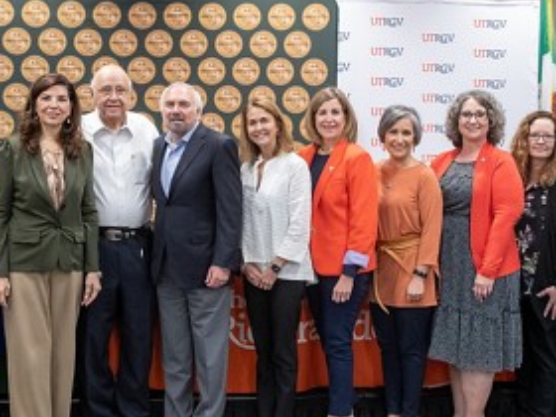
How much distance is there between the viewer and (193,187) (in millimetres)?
3048

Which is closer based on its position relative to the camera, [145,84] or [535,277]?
[535,277]

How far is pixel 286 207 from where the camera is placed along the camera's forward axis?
3.17 metres

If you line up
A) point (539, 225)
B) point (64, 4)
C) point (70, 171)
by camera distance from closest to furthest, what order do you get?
point (70, 171)
point (539, 225)
point (64, 4)

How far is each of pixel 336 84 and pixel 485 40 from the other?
1203 millimetres

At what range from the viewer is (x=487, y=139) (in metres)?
3.37

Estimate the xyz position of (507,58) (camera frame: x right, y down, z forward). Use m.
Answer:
(1.71, -1.13, 6.03)

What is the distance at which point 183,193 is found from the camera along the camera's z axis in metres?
3.05

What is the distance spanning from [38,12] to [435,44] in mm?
2943

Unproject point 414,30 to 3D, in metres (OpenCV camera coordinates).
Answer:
(1.00, -1.33, 5.86)

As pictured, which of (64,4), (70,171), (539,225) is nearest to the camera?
(70,171)

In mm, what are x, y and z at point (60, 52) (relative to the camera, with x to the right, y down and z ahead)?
(-1549, -1113, 5240)

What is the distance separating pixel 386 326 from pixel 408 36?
3059mm

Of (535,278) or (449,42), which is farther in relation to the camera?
(449,42)

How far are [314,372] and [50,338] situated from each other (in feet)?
4.29

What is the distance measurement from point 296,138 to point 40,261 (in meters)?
3.29

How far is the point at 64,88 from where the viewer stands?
2.88 metres

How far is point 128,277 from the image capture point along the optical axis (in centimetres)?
312

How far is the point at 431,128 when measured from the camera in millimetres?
5919

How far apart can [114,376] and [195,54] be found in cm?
283

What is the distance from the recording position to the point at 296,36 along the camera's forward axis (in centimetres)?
559

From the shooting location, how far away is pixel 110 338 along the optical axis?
324 centimetres

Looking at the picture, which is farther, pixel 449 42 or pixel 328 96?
pixel 449 42
